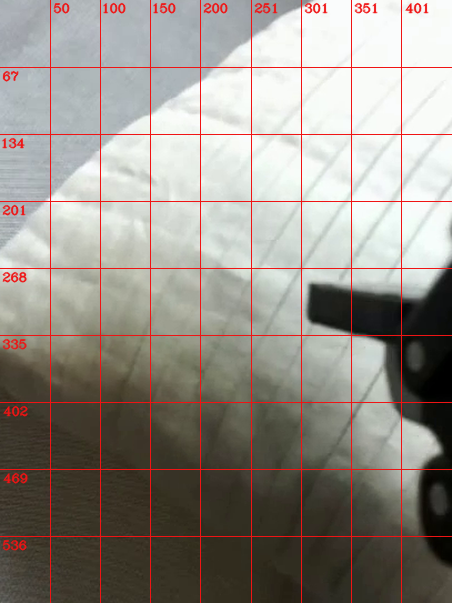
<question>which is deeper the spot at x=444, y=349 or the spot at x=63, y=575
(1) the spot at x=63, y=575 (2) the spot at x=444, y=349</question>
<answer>(1) the spot at x=63, y=575</answer>
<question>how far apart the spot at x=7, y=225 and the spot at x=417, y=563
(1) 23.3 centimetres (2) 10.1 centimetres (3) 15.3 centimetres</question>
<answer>(1) 23.3 centimetres</answer>
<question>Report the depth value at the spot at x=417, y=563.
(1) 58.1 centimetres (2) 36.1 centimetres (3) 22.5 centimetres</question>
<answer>(3) 22.5 centimetres</answer>
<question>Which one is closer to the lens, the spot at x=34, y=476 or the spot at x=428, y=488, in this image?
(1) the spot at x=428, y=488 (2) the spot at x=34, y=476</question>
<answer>(1) the spot at x=428, y=488</answer>
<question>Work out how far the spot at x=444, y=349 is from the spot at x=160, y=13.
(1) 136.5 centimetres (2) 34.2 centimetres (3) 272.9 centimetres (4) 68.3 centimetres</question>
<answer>(2) 34.2 centimetres</answer>
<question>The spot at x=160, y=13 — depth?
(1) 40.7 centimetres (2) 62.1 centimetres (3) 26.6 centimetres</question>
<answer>(1) 40.7 centimetres</answer>
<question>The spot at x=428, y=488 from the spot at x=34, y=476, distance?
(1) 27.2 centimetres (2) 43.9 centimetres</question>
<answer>(1) 27.2 centimetres</answer>
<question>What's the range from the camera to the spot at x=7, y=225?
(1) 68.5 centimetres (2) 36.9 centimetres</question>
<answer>(2) 36.9 centimetres</answer>
